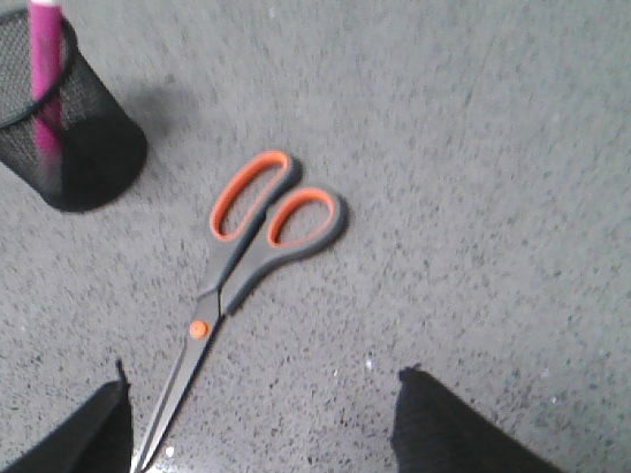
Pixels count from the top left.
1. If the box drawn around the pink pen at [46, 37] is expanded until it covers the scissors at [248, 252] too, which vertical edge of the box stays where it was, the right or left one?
left
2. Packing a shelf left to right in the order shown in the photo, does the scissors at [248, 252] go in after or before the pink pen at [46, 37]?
after
